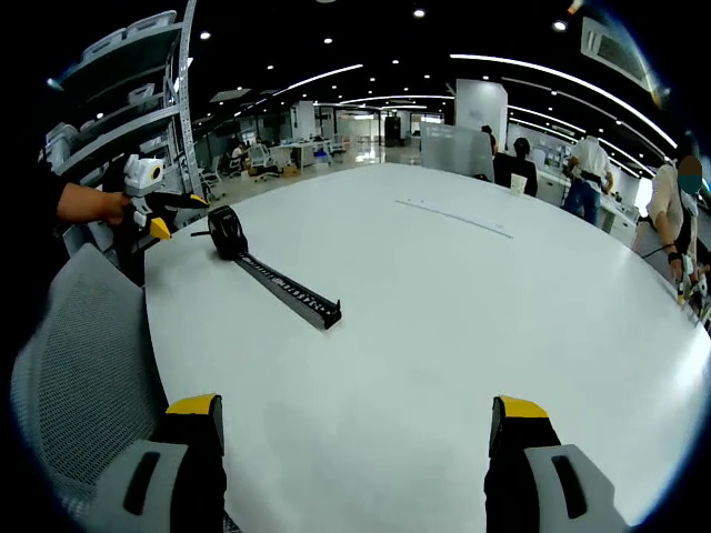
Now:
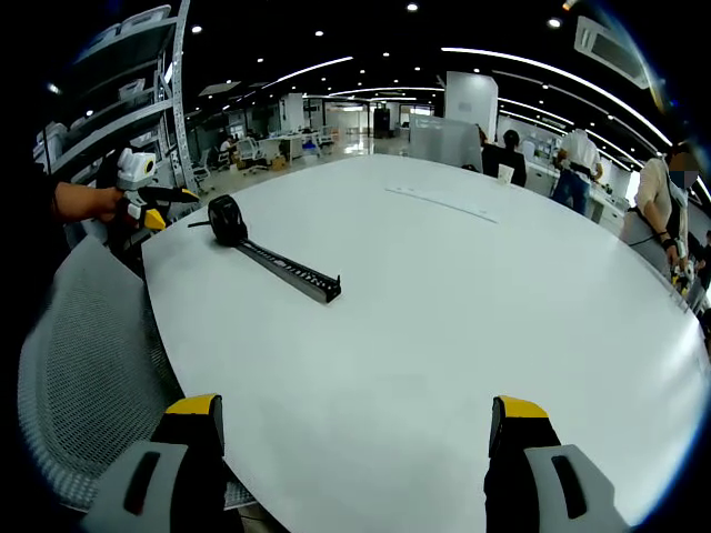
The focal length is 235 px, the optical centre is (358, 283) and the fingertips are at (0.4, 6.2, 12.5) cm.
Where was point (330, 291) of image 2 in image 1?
[329, 316]
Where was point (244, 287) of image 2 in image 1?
[241, 306]
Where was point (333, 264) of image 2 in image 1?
[335, 285]
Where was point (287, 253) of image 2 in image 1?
[286, 271]
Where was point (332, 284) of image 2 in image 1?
[332, 309]
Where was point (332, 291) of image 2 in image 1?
[331, 316]
